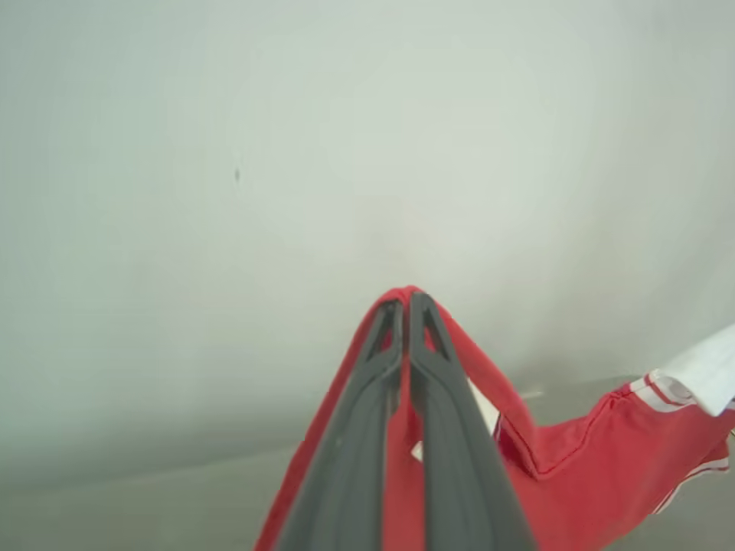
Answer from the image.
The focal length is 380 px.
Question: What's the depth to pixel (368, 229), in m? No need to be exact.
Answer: From the lens, pixel (368, 229) is about 0.43 metres away.

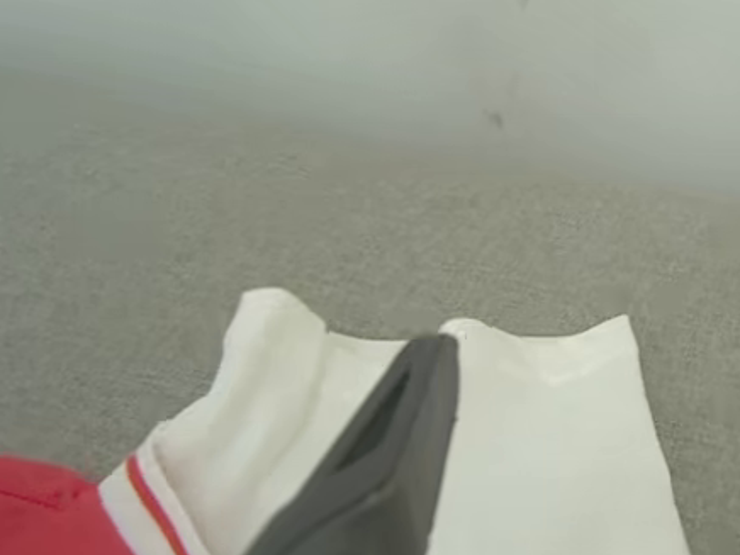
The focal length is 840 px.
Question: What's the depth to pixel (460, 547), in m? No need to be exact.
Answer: From the lens, pixel (460, 547) is about 0.20 metres away.

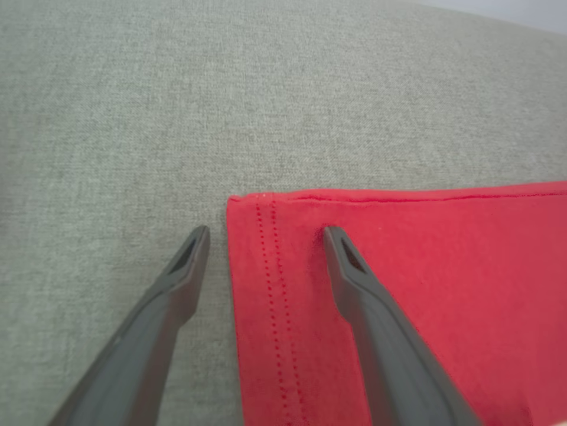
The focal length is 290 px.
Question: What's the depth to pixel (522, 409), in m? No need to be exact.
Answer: From the lens, pixel (522, 409) is about 0.10 metres away.

